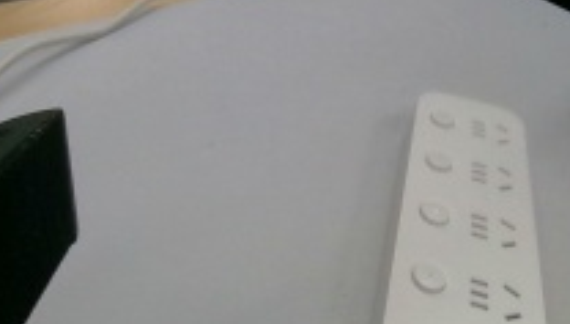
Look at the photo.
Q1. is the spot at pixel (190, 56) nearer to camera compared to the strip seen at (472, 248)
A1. no

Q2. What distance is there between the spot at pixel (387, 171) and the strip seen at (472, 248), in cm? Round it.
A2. The distance is about 9 centimeters.

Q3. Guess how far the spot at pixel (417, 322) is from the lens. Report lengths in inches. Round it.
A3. 10 inches or so.

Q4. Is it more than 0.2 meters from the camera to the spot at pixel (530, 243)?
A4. yes

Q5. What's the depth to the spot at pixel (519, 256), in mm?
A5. 285 millimeters from the camera.

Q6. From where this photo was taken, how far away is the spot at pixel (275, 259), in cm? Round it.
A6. Looks like 30 centimeters.

